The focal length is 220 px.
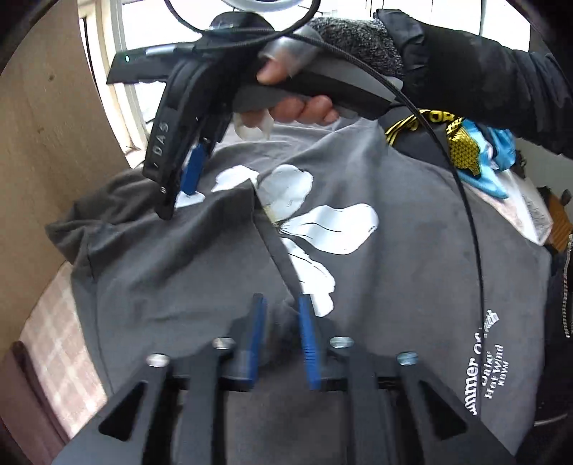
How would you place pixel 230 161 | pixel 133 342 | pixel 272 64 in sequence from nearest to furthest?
pixel 272 64 → pixel 133 342 → pixel 230 161

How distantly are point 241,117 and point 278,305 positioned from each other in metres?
0.139

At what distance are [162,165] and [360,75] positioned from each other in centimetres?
13.7

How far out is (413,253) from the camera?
184mm

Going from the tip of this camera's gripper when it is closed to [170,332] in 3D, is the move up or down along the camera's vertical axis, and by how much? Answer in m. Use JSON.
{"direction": "down", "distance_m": 0.035}

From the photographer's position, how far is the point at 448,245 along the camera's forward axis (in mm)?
187

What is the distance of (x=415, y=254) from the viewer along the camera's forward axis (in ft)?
0.601

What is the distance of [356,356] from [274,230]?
0.450ft

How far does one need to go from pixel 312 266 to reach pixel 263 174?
0.124m

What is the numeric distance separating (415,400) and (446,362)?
0.416 feet

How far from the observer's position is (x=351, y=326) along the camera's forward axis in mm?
149

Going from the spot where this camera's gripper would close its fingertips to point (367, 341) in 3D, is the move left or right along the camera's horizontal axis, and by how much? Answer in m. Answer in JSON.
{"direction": "right", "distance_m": 0.062}

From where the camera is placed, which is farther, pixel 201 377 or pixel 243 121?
pixel 243 121

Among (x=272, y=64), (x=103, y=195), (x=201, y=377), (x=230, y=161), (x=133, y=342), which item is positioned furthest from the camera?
(x=230, y=161)

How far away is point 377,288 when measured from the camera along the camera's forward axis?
0.544 ft

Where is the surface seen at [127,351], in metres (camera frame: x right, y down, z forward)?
(-0.126, 0.089, 0.128)

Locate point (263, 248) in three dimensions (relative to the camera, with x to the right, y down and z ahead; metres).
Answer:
(-0.017, 0.007, 0.184)

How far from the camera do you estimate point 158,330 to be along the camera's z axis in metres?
0.141

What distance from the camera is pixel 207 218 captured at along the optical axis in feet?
0.620

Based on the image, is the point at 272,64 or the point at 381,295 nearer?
the point at 272,64

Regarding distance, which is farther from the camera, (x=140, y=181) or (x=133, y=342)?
(x=140, y=181)

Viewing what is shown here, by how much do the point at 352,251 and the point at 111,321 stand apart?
223 mm

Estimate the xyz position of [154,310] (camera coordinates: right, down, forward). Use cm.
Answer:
(-10.5, 5.6, 15.0)

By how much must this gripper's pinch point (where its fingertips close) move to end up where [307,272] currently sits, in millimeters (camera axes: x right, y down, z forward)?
(20, -10, 45)

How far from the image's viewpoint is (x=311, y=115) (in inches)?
5.13

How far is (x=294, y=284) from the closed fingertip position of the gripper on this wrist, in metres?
0.035

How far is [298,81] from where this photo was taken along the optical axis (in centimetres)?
11.2
